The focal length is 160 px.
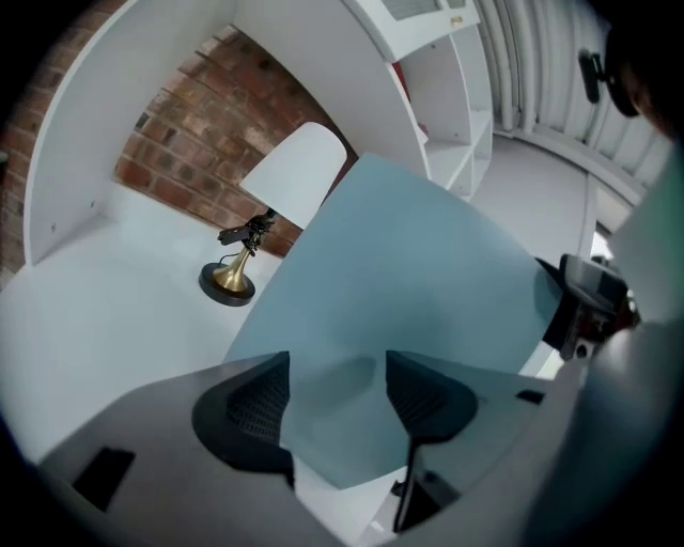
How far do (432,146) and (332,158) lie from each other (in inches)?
20.93

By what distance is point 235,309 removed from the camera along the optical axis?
29.5 centimetres

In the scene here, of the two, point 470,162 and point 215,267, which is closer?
point 215,267

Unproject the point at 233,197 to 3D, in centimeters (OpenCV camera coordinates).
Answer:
(-30.5, -21.5, 38.3)

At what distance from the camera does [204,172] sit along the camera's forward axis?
0.987ft

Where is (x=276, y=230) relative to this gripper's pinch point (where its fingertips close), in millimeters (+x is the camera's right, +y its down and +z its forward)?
(-230, -199, 409)

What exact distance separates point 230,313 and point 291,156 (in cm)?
30.6

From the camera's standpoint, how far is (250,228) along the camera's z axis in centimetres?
28.6

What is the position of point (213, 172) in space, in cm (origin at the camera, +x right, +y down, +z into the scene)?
(-33.5, -26.3, 31.5)

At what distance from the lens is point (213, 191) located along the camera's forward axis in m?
0.34

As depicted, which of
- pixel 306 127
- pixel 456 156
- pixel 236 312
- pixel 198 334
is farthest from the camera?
pixel 456 156

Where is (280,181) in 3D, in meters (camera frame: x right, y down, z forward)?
(-0.096, -0.146, 0.227)

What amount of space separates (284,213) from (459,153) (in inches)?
25.18

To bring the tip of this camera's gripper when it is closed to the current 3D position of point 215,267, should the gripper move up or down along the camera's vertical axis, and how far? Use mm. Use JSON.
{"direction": "up", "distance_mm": 66}

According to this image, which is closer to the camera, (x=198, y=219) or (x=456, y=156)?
(x=198, y=219)

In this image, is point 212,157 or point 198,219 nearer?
point 212,157

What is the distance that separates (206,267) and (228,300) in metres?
0.10

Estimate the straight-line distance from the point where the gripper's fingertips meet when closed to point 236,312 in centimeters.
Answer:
28.5

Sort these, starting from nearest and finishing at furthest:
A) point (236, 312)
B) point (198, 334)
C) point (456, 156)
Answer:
point (198, 334), point (236, 312), point (456, 156)

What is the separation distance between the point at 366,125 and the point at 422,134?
0.452 ft

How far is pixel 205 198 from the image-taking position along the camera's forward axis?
1.104 ft

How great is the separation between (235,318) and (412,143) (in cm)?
52.0

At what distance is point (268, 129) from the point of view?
33.2 cm

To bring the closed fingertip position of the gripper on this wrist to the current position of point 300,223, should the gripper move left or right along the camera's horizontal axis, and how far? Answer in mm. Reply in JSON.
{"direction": "left", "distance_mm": 81}

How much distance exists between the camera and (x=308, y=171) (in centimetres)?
24.1

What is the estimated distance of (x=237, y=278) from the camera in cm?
31.4

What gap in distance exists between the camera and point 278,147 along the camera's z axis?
22.8cm
